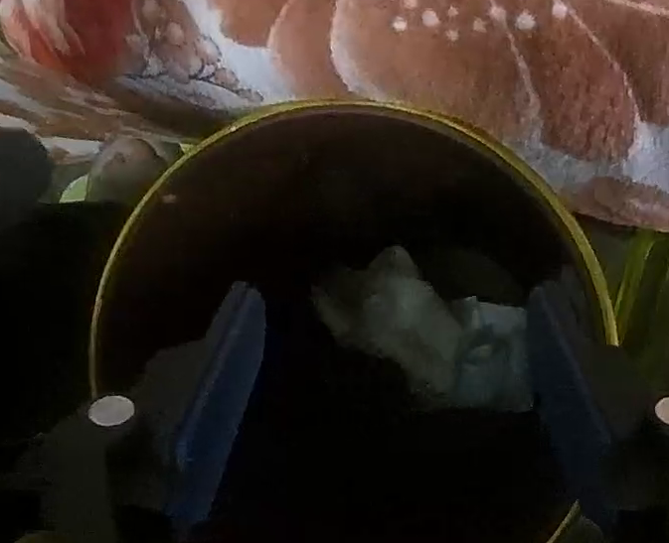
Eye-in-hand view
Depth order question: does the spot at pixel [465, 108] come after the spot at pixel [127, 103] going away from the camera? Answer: no
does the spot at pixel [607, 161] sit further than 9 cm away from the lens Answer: yes
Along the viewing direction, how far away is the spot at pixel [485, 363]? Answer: 44 cm from the camera.
